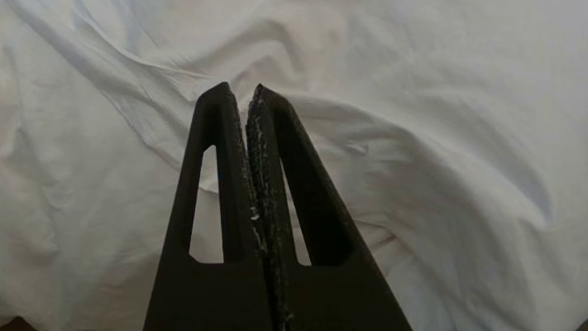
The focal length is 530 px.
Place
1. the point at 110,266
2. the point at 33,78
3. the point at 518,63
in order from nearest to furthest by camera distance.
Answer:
the point at 518,63 → the point at 33,78 → the point at 110,266

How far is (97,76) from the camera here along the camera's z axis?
0.375m

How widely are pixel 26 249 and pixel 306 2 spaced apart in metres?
0.296

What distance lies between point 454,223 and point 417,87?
95 millimetres

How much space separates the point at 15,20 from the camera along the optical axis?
0.386 m

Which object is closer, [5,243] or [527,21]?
[527,21]

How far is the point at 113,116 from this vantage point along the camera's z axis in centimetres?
38.1

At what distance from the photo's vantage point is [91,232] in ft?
1.336

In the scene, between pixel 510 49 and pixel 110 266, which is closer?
pixel 510 49

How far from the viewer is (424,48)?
1.158 feet

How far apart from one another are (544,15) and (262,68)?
0.179 metres

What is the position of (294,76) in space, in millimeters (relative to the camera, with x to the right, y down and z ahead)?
(0, -61, 365)

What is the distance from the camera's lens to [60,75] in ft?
1.250

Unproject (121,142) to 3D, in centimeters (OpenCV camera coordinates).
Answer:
(-12.9, -1.7, 38.4)

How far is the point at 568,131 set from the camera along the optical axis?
0.346m

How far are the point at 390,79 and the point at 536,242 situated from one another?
0.425ft

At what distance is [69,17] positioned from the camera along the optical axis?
1.255ft
